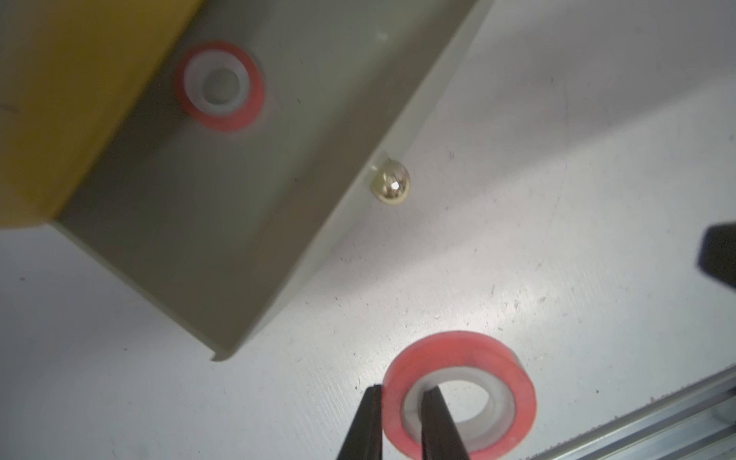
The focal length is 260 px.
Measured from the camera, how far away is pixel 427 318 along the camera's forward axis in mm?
209

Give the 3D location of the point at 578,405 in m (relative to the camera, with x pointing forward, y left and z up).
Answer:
(0.215, -0.158, -0.126)

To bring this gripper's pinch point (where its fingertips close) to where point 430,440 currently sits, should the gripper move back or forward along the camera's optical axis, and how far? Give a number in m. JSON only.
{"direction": "back", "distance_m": 0.030}

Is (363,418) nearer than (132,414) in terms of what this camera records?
Yes

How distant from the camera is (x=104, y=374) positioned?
0.676 ft

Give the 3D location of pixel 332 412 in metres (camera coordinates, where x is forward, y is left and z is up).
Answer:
(0.212, 0.046, -0.130)

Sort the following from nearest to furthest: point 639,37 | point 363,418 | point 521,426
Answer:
point 363,418 < point 521,426 < point 639,37

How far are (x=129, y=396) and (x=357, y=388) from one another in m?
0.184

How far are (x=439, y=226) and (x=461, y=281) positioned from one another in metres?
0.045

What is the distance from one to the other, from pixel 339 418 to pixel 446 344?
0.171 metres

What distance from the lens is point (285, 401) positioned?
0.211 m

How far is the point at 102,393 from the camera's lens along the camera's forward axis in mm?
207

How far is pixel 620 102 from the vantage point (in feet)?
0.660

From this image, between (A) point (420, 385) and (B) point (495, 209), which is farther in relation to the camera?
(B) point (495, 209)

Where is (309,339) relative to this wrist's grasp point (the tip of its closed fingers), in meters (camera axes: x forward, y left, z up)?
(0.113, 0.063, -0.022)

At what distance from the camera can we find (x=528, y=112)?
20.2 cm

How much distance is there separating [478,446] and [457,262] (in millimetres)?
124

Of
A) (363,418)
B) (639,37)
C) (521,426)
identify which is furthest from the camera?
(639,37)

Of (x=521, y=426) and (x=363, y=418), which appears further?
(x=521, y=426)

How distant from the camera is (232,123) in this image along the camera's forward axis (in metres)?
0.191

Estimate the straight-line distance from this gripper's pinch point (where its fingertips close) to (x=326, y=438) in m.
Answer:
0.164

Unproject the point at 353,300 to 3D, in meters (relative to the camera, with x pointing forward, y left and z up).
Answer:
(0.207, 0.027, -0.043)

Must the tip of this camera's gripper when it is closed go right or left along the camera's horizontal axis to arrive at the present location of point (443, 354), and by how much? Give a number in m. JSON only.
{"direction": "right", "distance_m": 0.019}

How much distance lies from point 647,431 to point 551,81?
11.09 inches

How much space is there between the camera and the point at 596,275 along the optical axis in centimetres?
20.9

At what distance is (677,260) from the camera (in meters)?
0.208

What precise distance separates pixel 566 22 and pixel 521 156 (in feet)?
0.330
